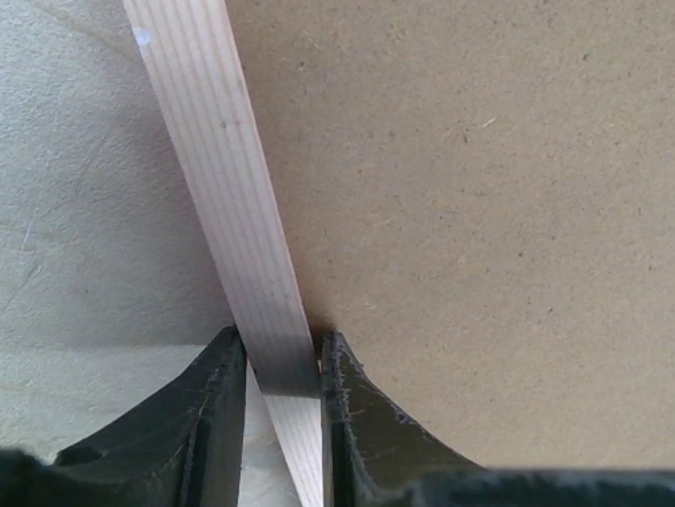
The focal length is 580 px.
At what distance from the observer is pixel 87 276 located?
0.417 ft

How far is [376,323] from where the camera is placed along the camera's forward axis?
5.99 inches

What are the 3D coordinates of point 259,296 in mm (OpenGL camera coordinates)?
(-17, -10, -128)

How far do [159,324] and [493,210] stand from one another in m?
0.087

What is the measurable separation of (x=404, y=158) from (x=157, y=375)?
85 millimetres

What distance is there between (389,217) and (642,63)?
6.6 cm

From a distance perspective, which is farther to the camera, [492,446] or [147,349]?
[492,446]

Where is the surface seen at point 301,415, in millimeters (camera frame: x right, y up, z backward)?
(-10, -43, -154)

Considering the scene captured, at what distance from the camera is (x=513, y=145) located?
0.433 feet

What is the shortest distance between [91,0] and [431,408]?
14.4 centimetres

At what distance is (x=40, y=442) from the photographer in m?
0.150

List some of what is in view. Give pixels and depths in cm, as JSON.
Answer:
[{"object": "pale wood rail", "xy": [209, 122], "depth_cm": 10.3}]

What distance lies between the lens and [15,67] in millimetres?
100

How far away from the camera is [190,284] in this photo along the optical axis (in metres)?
0.137

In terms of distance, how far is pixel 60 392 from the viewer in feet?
0.470

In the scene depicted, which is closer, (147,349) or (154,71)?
(154,71)

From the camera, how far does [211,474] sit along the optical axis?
96 mm

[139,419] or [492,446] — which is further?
[492,446]
